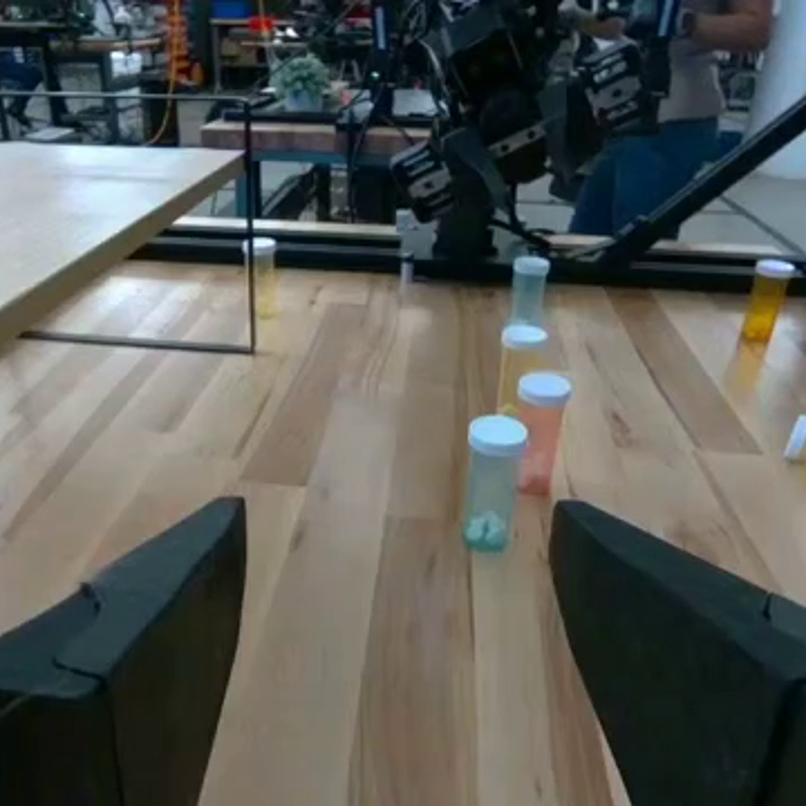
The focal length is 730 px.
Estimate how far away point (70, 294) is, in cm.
26.6
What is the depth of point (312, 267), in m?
0.738
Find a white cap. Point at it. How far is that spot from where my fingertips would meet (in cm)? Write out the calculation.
Where the fingertips would meet: pixel (414, 536), depth ≈ 11.0 cm
White cap: pixel (493, 433), depth ≈ 33.0 cm
Forward = object depth - fingertip depth = 33.0 - 11.0 = 22.0 cm
Right of the fingertips ≈ 5.6 cm
Down from the fingertips ≈ -0.8 cm
Total distance = sqrt(forward^2 + right^2 + down^2) = sqrt(22.0^2 + 5.6^2 + (-0.8)^2) = 22.7 cm
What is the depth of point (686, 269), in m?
0.691
